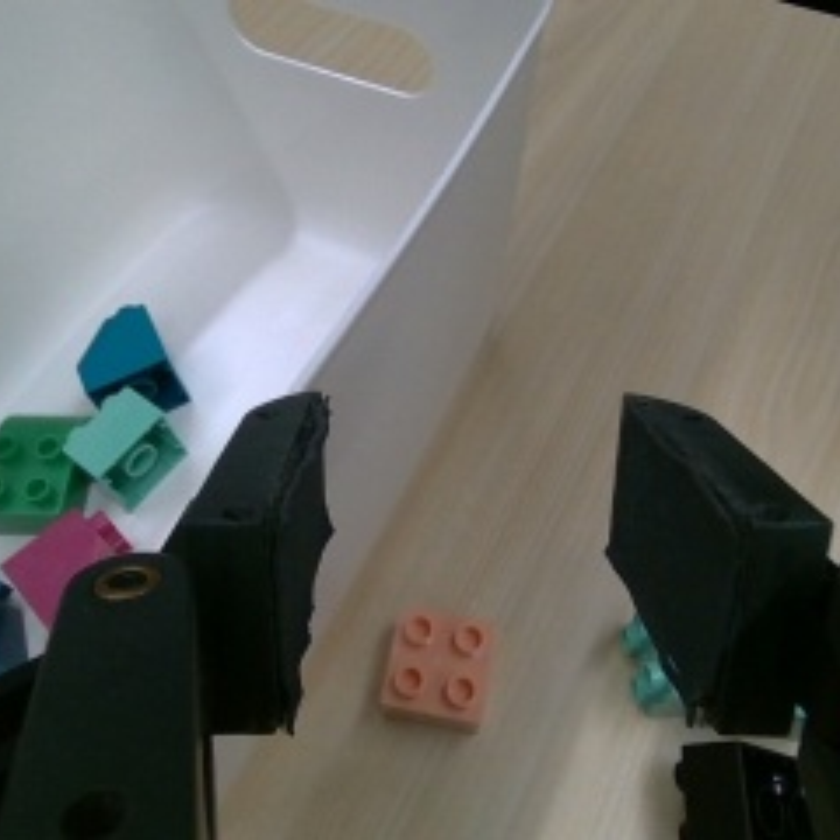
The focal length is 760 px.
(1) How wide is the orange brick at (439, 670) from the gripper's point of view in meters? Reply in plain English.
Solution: Somewhere near 0.031 meters.
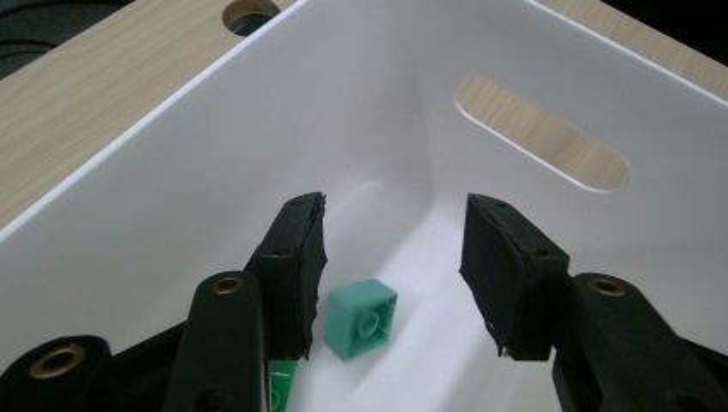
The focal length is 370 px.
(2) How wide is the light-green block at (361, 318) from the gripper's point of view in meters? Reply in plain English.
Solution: Somewhere near 0.033 meters.
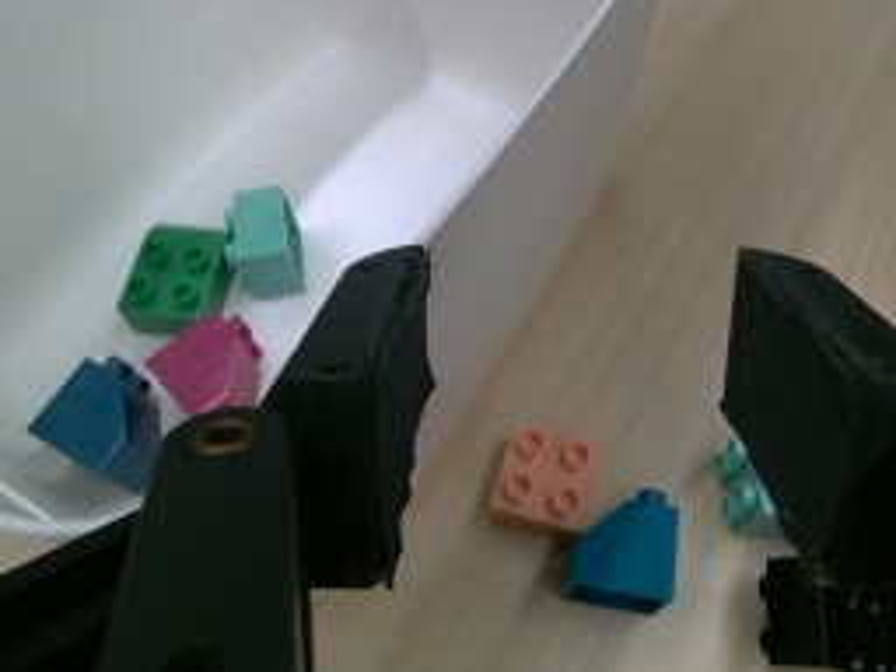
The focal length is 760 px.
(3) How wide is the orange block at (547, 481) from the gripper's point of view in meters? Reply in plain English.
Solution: Somewhere near 0.030 meters.
